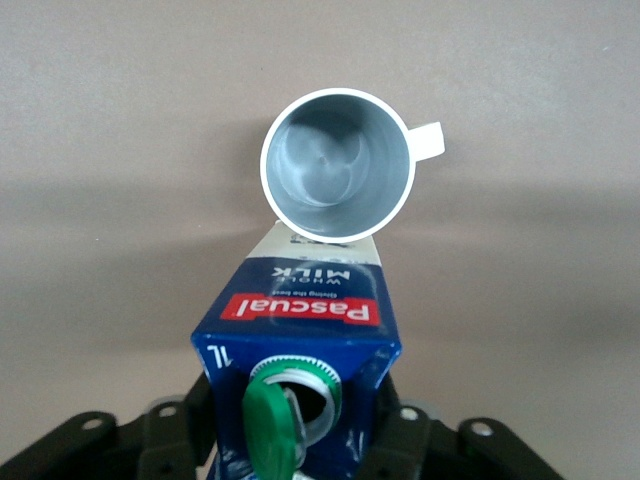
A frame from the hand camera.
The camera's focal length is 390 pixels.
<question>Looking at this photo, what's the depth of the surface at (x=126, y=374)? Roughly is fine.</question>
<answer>approx. 328 mm</answer>
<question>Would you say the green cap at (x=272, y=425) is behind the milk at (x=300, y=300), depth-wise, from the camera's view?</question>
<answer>no</answer>
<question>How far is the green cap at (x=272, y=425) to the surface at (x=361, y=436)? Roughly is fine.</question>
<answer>approx. 35 mm</answer>
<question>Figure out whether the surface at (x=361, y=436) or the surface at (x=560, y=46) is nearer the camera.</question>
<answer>the surface at (x=361, y=436)</answer>
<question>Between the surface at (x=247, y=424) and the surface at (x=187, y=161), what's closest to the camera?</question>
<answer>the surface at (x=247, y=424)</answer>
